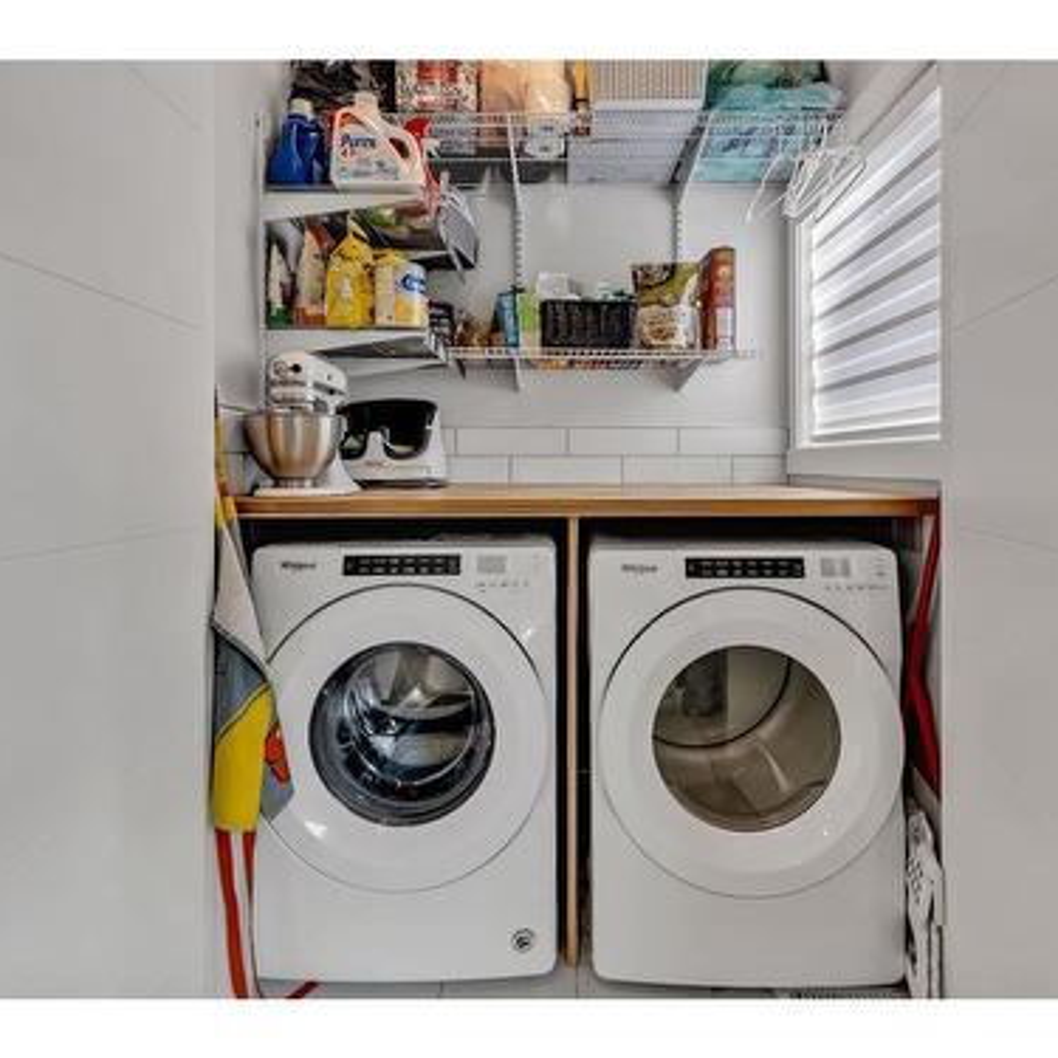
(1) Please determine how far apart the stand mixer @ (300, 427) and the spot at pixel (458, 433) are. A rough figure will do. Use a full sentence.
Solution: Measured in 3D, the distance from the stand mixer @ (300, 427) to the spot at pixel (458, 433) is 97 cm.
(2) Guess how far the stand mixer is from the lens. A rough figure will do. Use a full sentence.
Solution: In this image, the depth of the stand mixer is roughly 224 cm.
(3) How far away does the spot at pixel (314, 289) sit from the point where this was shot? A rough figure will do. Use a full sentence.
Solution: In camera coordinates, the spot at pixel (314, 289) has a depth of 264 cm.
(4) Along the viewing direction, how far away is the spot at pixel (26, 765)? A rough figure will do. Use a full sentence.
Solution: The range from the camera to the spot at pixel (26, 765) is 139 cm.
